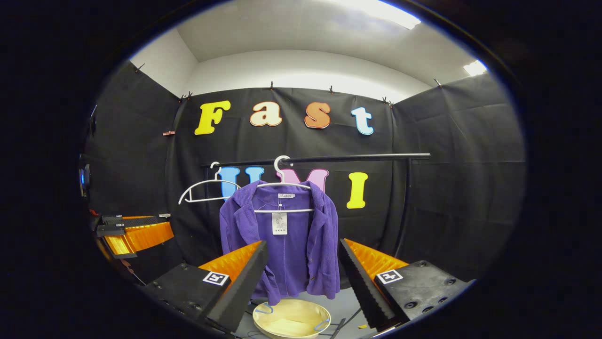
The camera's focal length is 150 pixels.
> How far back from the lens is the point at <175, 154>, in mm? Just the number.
818
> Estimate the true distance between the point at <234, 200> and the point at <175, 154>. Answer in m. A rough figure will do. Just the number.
0.90
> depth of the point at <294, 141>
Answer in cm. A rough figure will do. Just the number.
98
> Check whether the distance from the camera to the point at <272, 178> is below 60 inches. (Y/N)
Y
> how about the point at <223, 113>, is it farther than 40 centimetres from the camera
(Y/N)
Y
